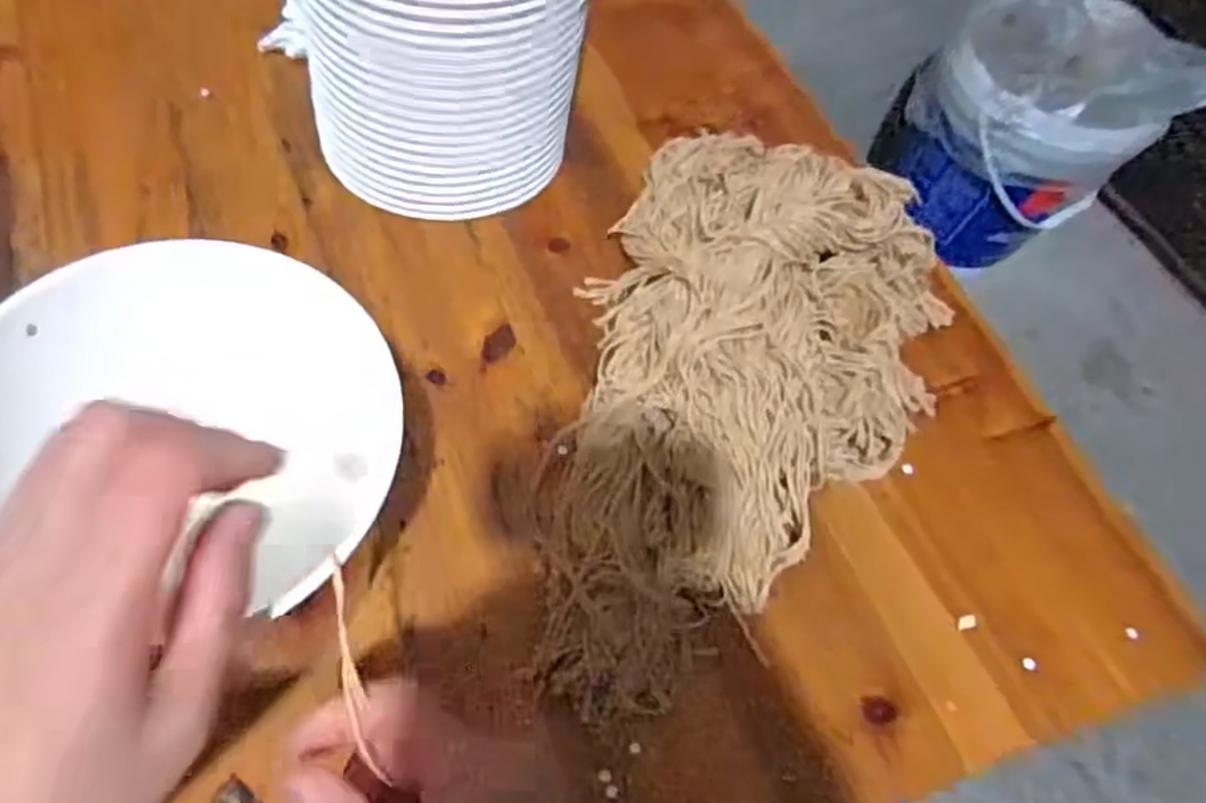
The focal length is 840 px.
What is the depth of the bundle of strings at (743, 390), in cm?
44.8
